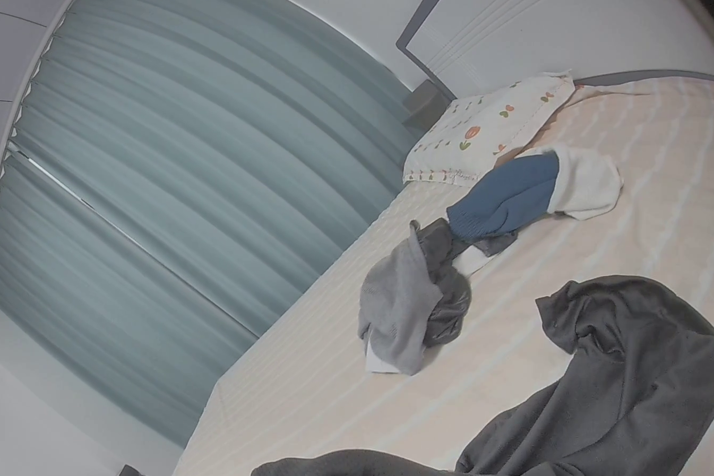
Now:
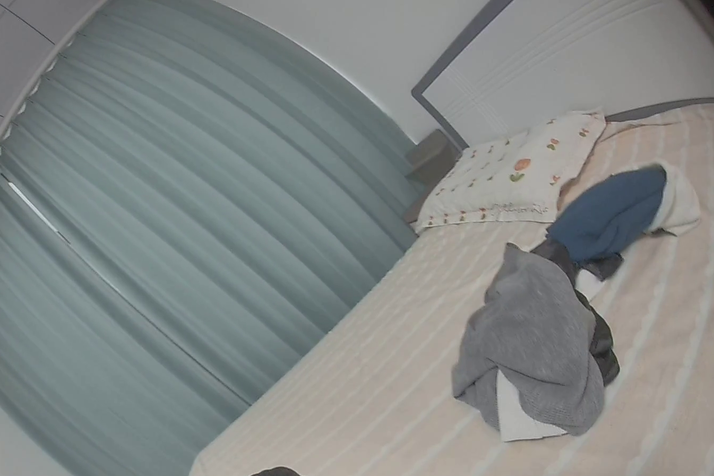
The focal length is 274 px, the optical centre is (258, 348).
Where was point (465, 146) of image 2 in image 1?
[453, 97]
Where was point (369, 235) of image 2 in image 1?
[363, 183]
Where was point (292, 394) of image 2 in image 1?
[282, 329]
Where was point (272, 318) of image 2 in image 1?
[275, 262]
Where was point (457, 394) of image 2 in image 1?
[361, 336]
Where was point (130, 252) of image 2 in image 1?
[147, 211]
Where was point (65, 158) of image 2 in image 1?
[77, 132]
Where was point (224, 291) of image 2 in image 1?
[232, 240]
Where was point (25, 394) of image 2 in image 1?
[70, 339]
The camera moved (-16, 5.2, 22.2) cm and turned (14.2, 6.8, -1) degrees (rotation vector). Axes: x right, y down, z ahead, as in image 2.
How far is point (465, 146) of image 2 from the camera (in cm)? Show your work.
Match in image 1: (453, 97)
Lens distortion: too large to triangulate
Depth by eye ≈ 82.9 cm
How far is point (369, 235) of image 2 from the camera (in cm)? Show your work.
Match in image 1: (363, 183)
Lens distortion: too large to triangulate
Depth by eye ≈ 128.0 cm
